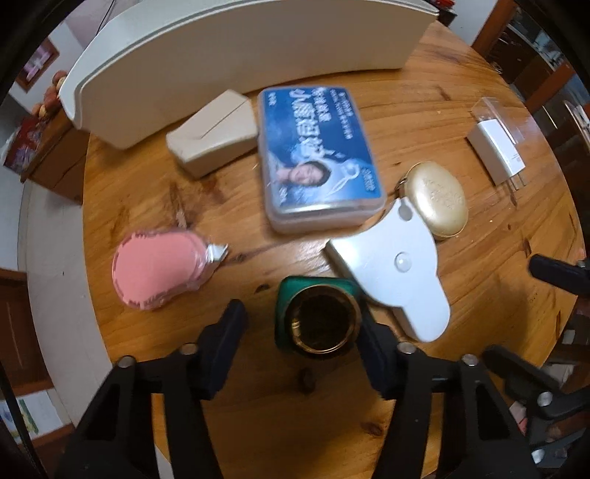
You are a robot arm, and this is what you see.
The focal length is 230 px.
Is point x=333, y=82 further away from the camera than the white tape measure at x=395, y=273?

yes

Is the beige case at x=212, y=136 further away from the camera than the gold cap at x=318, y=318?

yes

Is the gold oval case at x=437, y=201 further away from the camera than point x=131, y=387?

yes

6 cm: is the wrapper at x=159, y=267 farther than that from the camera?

yes

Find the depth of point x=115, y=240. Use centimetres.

Roughly 12.2 cm from the viewpoint.

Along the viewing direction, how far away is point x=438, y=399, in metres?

Maybe 0.105 m.

